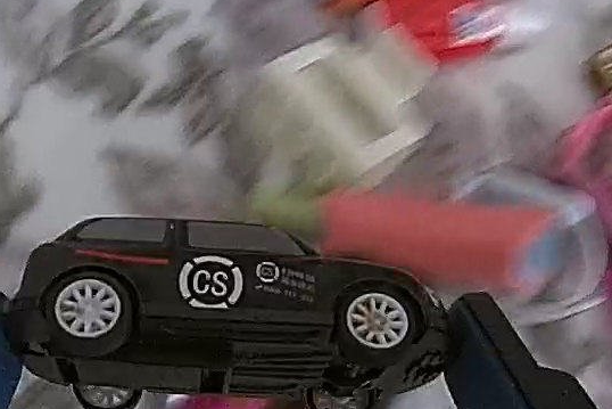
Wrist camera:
Q1. Can I get the width of the black toy car seen at (131, 305)? In centimetres, please.
A1. 2.7cm

